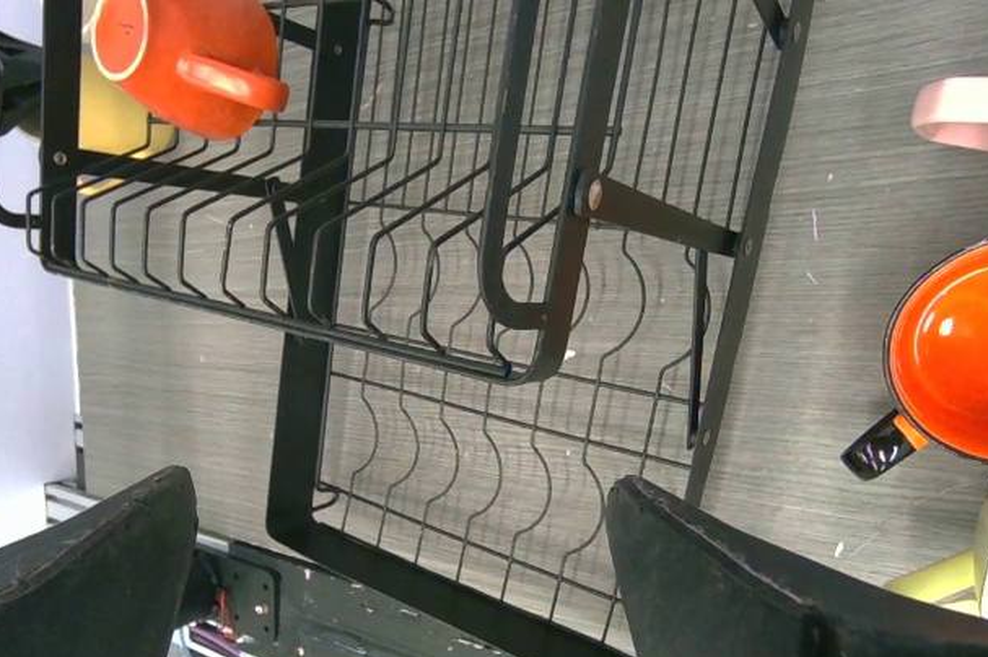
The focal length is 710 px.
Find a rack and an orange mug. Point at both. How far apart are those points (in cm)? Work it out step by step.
Rack: pixel (485, 218), depth ≈ 16.5 cm
Orange mug: pixel (184, 52), depth ≈ 27.3 cm
Offset in the image plane ≈ 14.1 cm
Depth offset = 27.3 - 16.5 = 10.8 cm
Straight-line distance = √(offset in the image plane² + depth offset²) = √(14.1² + 10.8²) = 17.8 cm
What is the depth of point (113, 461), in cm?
77.3
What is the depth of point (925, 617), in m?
0.073
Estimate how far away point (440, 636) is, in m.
0.535
